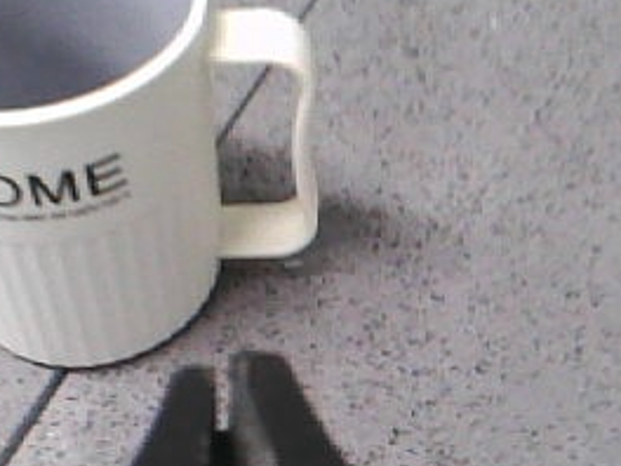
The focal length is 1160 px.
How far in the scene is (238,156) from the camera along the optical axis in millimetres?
363

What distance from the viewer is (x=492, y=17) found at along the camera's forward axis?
1.338ft

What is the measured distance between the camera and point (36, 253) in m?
0.270

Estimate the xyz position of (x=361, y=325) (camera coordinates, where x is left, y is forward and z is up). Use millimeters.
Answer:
(-14, 322, -25)

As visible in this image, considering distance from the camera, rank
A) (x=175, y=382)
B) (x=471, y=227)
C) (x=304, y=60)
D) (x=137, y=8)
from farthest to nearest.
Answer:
(x=471, y=227), (x=137, y=8), (x=304, y=60), (x=175, y=382)

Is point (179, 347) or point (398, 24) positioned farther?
point (398, 24)

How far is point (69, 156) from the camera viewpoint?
0.811ft

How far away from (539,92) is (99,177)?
17.8 cm

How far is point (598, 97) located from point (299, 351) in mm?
138

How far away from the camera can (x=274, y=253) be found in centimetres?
32.1

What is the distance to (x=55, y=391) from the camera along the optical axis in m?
0.309

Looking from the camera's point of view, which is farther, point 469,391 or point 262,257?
point 262,257

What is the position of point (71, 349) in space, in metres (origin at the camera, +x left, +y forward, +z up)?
(0.062, 0.302, -0.030)

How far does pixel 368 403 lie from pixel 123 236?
0.080m

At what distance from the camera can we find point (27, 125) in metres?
0.237

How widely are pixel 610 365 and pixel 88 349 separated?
0.136 m

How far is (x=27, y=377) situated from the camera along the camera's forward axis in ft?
1.018

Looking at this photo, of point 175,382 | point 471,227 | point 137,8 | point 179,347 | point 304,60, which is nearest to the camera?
point 175,382

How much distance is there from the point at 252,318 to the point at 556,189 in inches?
3.99

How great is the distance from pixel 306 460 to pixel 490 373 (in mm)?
224

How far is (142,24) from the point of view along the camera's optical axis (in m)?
0.293

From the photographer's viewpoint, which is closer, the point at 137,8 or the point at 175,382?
the point at 175,382

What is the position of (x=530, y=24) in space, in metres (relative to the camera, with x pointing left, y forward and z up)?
(-0.076, 0.406, 0.073)
